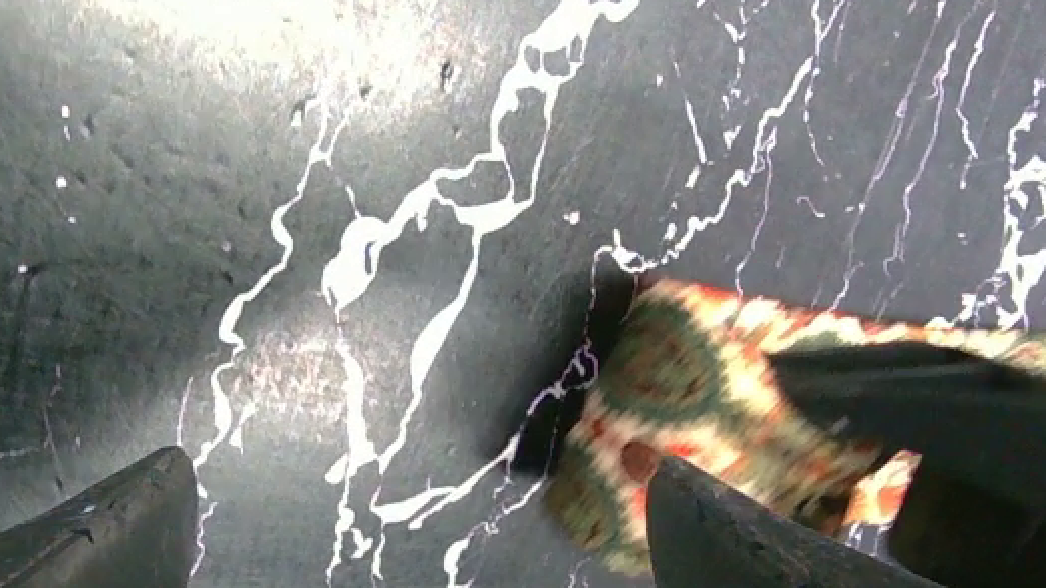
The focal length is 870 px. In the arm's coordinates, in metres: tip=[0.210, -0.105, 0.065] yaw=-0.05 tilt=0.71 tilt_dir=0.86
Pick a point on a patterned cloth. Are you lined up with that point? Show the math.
Patterned cloth: at (687, 400)
Spot straight below the gripper: (310, 378)
Error right in the picture ≈ 0.084 m
Error up in the picture ≈ -0.009 m
Picture right, in the arm's axes = (cos(yaw), sin(yaw)) = (cos(-0.05), sin(-0.05)) = (0.999, -0.050)
Picture up, in the arm's axes = (-sin(yaw), cos(yaw)) = (0.050, 0.999)
Move = error right × picture right + error up × picture up = 0.084 × (0.999, -0.050) + (-0.009) × (0.050, 0.999) = (0.083, -0.013) m
Target = tip + move = (0.210, -0.105) + (0.083, -0.013) = (0.293, -0.118) m
Distance to move = √(0.083² + (-0.013)²) = 0.084 m
Lined up (within 0.02 m)? 0.084 ≥ 0.02, so no
